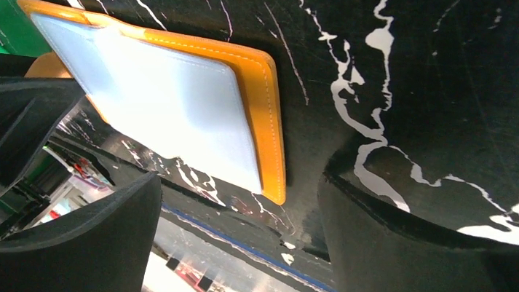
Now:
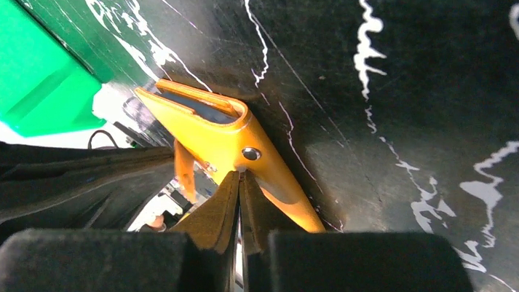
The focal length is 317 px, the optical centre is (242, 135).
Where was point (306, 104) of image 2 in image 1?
out of view
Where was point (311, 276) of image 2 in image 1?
on the gripper
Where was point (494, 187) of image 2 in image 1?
[388, 29]
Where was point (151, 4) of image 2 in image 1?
out of view
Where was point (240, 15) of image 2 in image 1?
out of view
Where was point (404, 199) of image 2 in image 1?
[325, 82]
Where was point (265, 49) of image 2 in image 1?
out of view
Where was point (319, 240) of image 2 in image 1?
on the gripper
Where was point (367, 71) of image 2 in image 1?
out of view
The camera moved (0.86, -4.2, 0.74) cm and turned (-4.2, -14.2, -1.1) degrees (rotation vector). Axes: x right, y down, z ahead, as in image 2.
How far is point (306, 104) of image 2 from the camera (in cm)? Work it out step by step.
In image 1: out of view, so can't triangulate
Depth by eye: about 8.2 cm
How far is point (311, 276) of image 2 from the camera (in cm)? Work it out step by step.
In image 1: it moves with the camera, so can't triangulate
Depth by eye: about 3.1 cm
